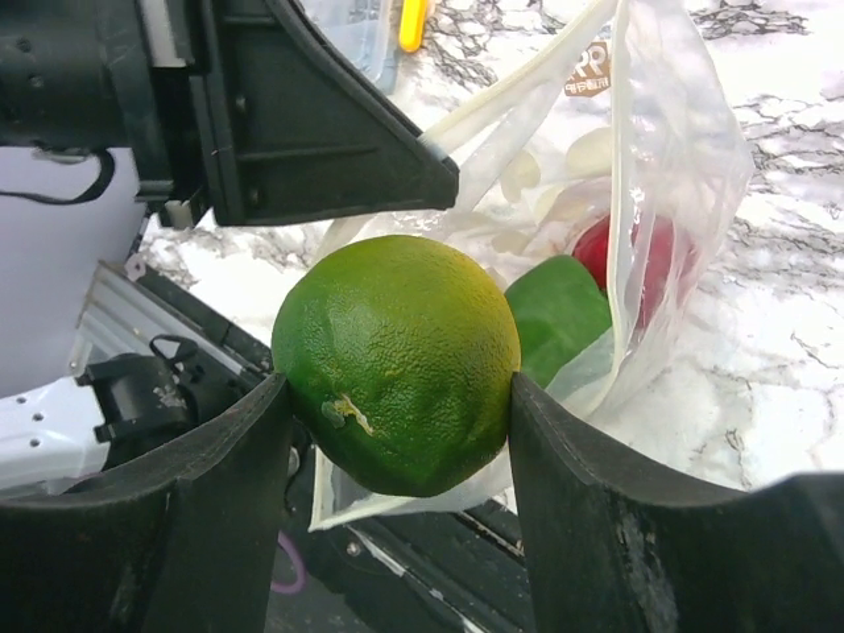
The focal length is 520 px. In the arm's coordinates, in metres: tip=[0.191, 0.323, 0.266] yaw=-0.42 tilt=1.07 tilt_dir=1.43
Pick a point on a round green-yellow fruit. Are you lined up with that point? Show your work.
Round green-yellow fruit: at (396, 359)
Where the gripper would land if it went straight down: (404, 387)
Offset right in the image ≈ 0.011 m
Offset up in the image ≈ 0.007 m
Image right, in the arm's axes = (cos(yaw), sin(yaw)) = (cos(-0.42), sin(-0.42)) = (0.913, -0.408)
Image up, in the arm's axes = (-sin(yaw), cos(yaw)) = (0.408, 0.913)
Move = offset right × image right + offset up × image up = 0.011 × (0.913, -0.408) + 0.007 × (0.408, 0.913) = (0.013, 0.002) m
New position = tip + move = (0.191, 0.323) + (0.013, 0.002) = (0.204, 0.325) m
Length of the move = √(0.013² + 0.002²) = 0.013 m
Lined up (within 0.02 m)? 0.013 < 0.02, so yes
